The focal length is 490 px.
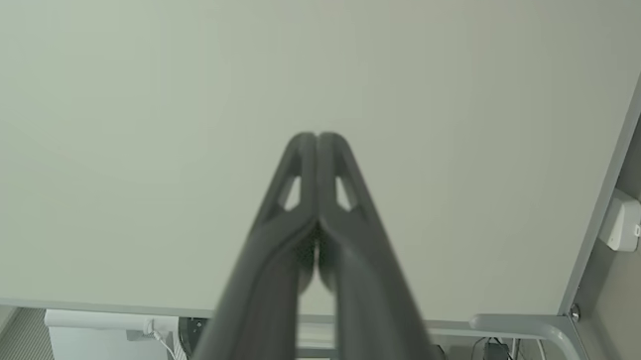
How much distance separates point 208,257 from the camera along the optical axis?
89.2cm

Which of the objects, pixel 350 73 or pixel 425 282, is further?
pixel 425 282

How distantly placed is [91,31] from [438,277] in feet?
2.302

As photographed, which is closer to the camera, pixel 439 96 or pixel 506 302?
pixel 439 96

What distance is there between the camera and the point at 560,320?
3.142 ft

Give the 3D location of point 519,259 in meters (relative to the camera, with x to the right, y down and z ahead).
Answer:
(0.353, 0.139, 0.878)

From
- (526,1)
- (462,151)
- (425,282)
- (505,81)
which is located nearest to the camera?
(526,1)

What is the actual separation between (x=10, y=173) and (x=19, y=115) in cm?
11.7

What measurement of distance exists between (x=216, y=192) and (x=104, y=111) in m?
0.215

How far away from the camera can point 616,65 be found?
2.164 feet

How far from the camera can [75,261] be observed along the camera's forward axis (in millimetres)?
904

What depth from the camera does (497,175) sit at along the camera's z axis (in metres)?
0.774

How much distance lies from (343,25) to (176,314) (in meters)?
0.667

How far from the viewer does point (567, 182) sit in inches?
30.69

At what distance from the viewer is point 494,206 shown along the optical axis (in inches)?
31.89

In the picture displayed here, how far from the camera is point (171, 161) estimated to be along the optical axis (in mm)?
772

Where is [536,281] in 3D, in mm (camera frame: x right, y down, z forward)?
(395, 184, 909)

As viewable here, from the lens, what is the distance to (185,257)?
89.4 centimetres

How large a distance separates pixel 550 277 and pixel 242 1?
2.372 feet

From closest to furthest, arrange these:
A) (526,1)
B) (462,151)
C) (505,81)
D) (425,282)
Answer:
(526,1)
(505,81)
(462,151)
(425,282)

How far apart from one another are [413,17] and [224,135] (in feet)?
1.081

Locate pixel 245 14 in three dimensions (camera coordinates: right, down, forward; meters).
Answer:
(-0.101, -0.223, 0.631)

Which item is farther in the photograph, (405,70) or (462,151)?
(462,151)
